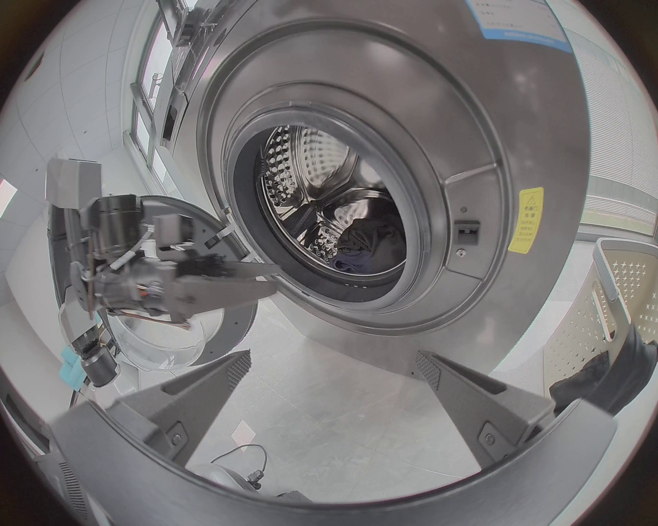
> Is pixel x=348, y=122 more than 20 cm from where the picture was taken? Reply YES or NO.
NO.
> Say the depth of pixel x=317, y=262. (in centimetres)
40.6
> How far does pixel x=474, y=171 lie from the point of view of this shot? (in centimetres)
9.3
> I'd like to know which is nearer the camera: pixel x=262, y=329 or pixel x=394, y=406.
pixel x=394, y=406
